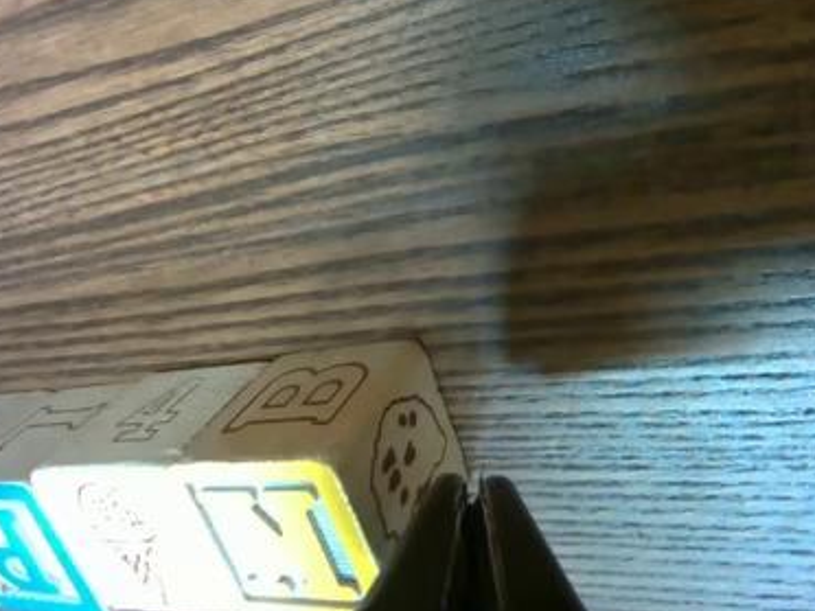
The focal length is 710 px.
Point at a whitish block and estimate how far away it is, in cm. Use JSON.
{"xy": [112, 498], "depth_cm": 10.5}
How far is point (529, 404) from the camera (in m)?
0.112
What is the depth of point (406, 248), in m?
0.107
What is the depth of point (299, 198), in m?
0.110
